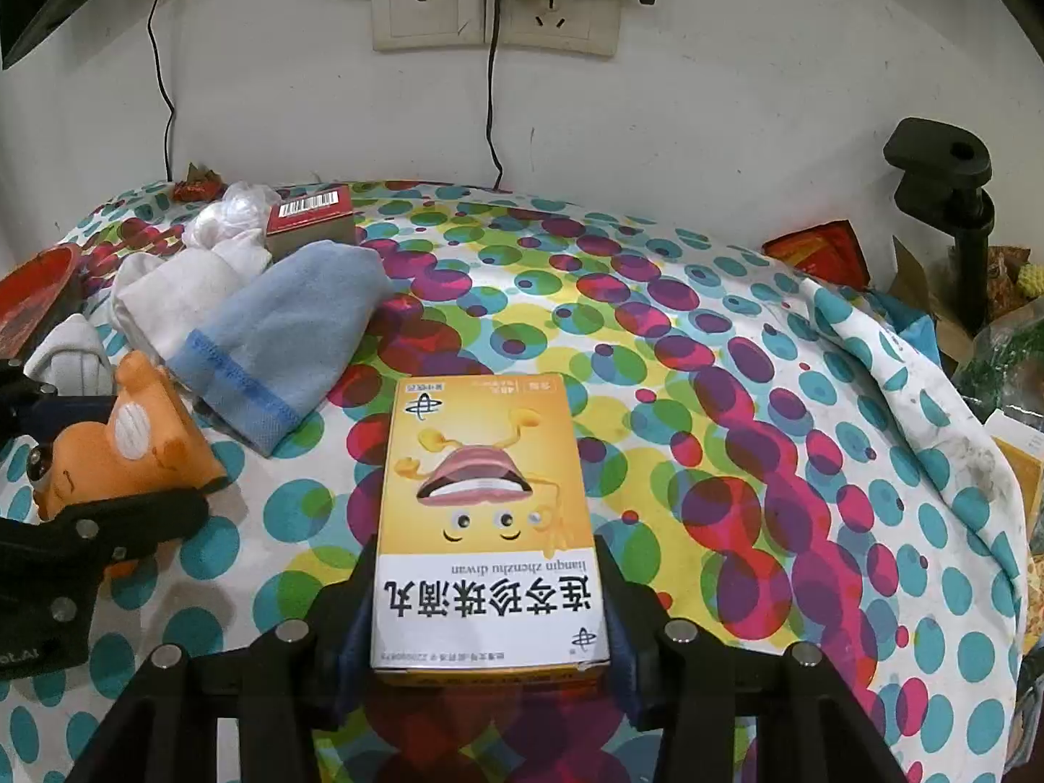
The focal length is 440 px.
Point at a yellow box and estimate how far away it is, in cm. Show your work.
Location: (486, 558)
Edges: (379, 532), (590, 525)
Apparent span = sqrt((590 - 379)**2 + (532 - 525)**2) = 211 px
Physical span ~ 5.0 cm
Depth = focal length * physical span / apparent span = 440 * 5.0 / 211 = 10.4 cm
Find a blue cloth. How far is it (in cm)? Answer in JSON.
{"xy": [277, 343], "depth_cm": 15.1}
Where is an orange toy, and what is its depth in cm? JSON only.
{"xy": [149, 447], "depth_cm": 10.6}
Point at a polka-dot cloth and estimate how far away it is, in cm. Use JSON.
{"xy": [779, 467], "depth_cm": 14.7}
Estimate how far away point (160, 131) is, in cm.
30.6
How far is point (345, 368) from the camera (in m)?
0.17
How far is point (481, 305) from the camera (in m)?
0.21
